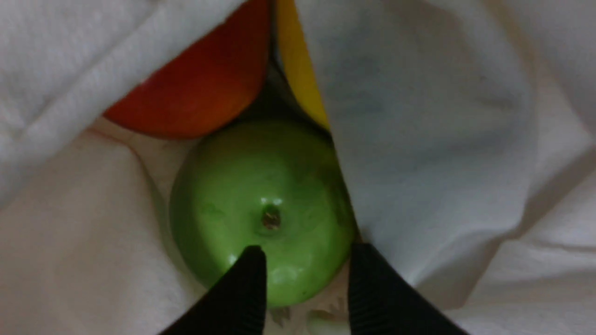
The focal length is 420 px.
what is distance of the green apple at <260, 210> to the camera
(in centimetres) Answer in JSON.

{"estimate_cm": 12.0}

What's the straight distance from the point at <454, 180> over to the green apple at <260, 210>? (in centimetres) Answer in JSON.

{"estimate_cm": 5.3}

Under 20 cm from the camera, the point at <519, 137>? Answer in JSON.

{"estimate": true}

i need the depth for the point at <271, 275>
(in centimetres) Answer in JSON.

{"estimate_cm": 12.2}

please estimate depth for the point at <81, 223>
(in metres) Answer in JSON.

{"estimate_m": 0.127}

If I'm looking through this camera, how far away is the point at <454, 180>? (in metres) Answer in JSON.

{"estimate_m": 0.108}

